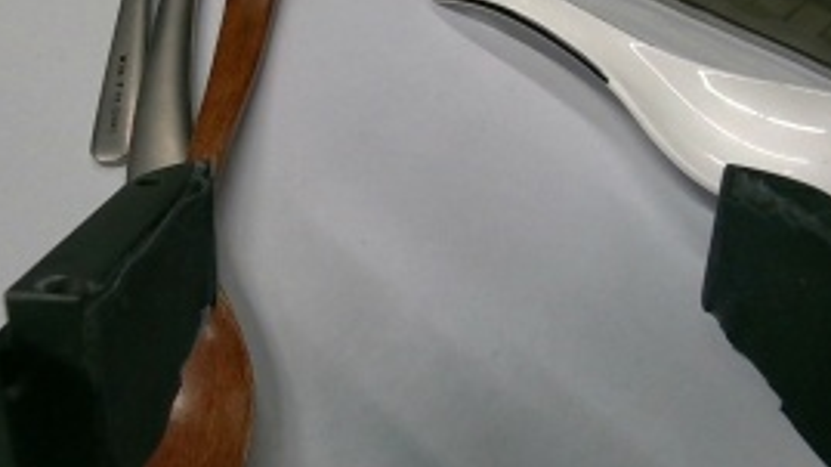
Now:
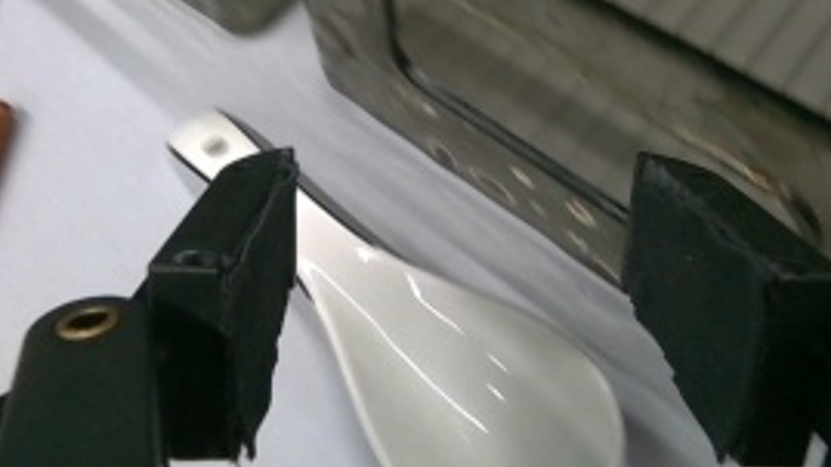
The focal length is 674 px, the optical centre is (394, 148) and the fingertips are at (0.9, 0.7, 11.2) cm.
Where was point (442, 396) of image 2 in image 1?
[748, 152]
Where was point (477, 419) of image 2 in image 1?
[782, 155]
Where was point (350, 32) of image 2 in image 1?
out of view
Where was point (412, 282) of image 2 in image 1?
[703, 76]
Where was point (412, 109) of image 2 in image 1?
out of view
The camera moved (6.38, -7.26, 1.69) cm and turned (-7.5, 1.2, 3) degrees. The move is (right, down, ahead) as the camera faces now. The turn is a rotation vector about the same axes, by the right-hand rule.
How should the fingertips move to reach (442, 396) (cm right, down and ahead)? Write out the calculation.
Match in image 1: (748, 152)
Lens distortion: small
With the camera's turn undone = (748, 152) rotated by (7.5, -1.2, -3) degrees = (731, 46)
Parallax in y = 46 - 396 = -350 px
Pixels from centre = 46 - 148 = -102 px
Depth = (focal length × move down - pixels from centre × move ahead) / parallax = (674 × (-7.26) - (-102) × 1.69) / (-350) = (-4893.24 - (-172.38)) / (-350) = -4720.86 / (-350) = 13.5 cm
Right of the camera = (x - centre x) × depth / focal length = (442 - 394) × 13.5 / 674 = 1.0 cm
Down from the camera = (y - centre y) × depth / focal length = (396 - 148) × 13.5 / 674 = 5.0 cm
From the fingertips = (right, down, depth) - fingertips = (1.0, 5.0, 13.5) - (0.9, 0.7, 11.2) = (0.1, 4.3, 2.3) cm
Between the fingers? no
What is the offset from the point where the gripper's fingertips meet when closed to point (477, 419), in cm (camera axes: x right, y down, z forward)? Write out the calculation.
Match in image 1: (782, 155)
Lens distortion: small
With the camera's turn undone = (782, 155) rotated by (7.5, -1.2, -3) degrees = (764, 47)
Parallax in y = 47 - 419 = -372 px
Pixels from centre = 47 - 148 = -101 px
Depth = (focal length × move down - pixels from centre × move ahead) / parallax = (674 × (-7.26) - (-101) × 1.69) / (-372) = (-4893.24 - (-170.69)) / (-372) = -4722.55 / (-372) = 12.7 cm
Right of the camera = (x - centre x) × depth / focal length = (477 - 394) × 12.7 / 674 = 1.6 cm
Down from the camera = (y - centre y) × depth / focal length = (419 - 148) × 12.7 / 674 = 5.1 cm
From the fingertips = (right, down, depth) - fingertips = (1.6, 5.1, 12.7) - (0.9, 0.7, 11.2) = (0.7, 4.4, 1.5) cm
Between the fingers? no
